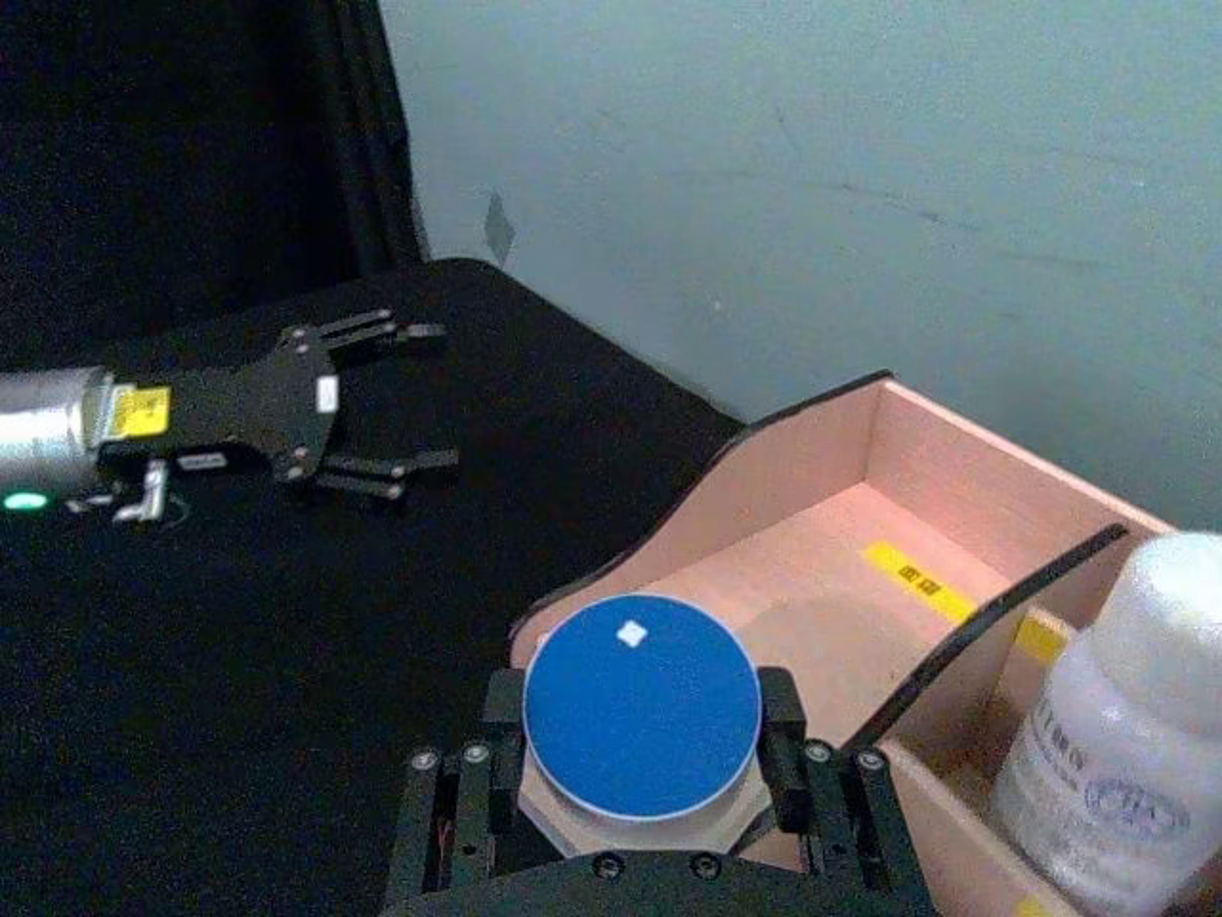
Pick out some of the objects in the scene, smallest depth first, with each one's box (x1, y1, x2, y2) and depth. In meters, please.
1. white plastic bottle: [991, 533, 1222, 917]; 0.161 m
2. wooden box: [512, 373, 1169, 917]; 0.300 m

